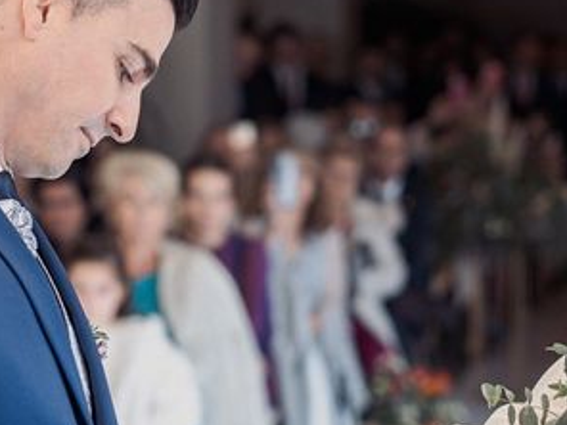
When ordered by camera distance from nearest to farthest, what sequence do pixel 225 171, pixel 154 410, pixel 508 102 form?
pixel 154 410, pixel 225 171, pixel 508 102

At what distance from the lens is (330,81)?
11.3 meters

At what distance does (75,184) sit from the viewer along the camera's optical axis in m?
6.03

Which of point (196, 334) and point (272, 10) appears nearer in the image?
point (196, 334)

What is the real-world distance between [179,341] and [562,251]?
4.63m

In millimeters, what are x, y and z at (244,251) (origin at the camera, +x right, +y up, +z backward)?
(-138, -138, -6152)

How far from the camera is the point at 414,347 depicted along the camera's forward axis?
8327 millimetres

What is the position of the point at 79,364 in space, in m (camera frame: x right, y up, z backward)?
(-0.21, -0.16, -1.82)

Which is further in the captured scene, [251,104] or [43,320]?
[251,104]

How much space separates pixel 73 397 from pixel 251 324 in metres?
4.49

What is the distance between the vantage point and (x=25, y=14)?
173cm

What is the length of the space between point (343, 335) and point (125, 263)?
5.60 feet

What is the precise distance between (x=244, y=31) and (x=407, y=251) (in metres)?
3.67

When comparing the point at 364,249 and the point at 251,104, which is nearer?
the point at 364,249

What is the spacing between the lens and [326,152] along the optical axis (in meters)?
7.69

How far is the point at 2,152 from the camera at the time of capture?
1.78m

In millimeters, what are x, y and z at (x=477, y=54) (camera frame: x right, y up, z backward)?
(1528, 1242, -13763)

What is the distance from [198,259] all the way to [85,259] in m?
0.64

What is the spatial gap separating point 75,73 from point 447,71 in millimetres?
11427

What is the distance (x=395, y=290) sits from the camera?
7.84 meters

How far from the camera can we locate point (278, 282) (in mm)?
6299

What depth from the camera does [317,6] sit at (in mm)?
13677

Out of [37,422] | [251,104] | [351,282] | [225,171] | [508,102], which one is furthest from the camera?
[508,102]
